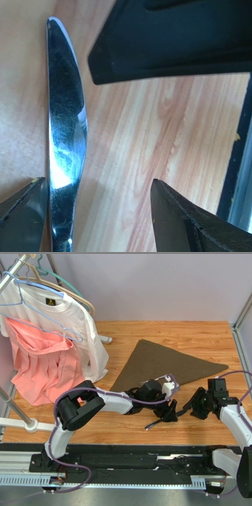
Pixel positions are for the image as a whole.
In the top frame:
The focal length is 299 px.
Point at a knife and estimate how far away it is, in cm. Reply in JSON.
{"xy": [66, 141], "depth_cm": 15.9}
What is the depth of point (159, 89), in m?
0.200
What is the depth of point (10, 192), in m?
0.146
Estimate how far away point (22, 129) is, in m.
0.151
